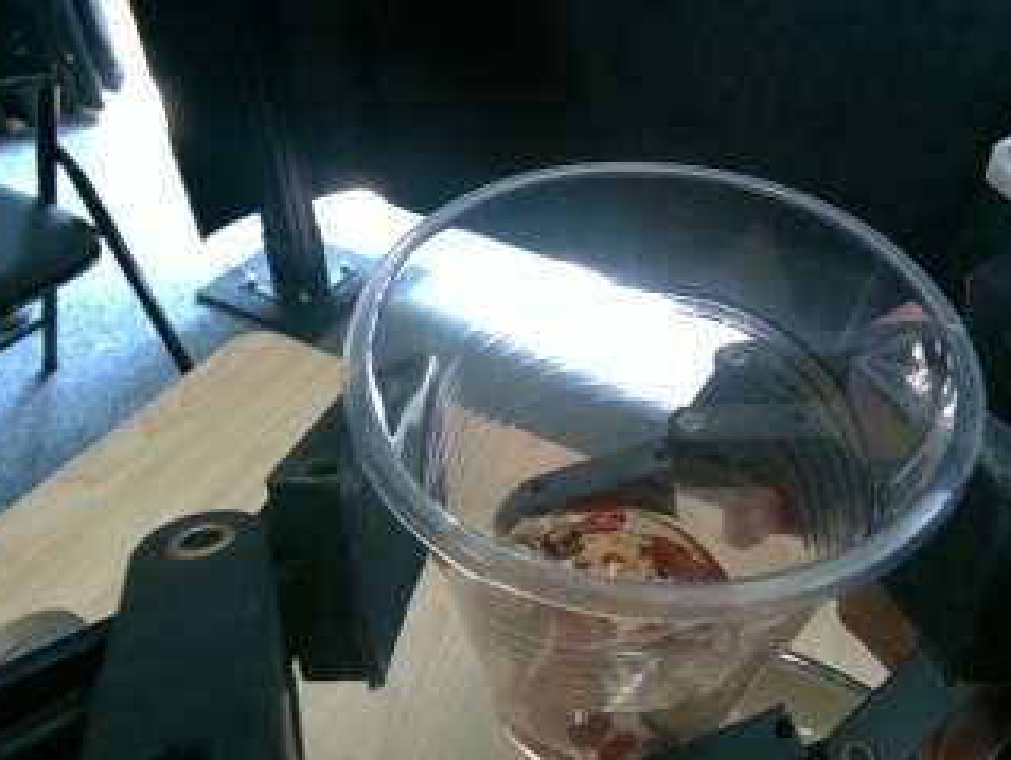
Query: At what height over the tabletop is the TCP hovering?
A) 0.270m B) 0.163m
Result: A) 0.270m
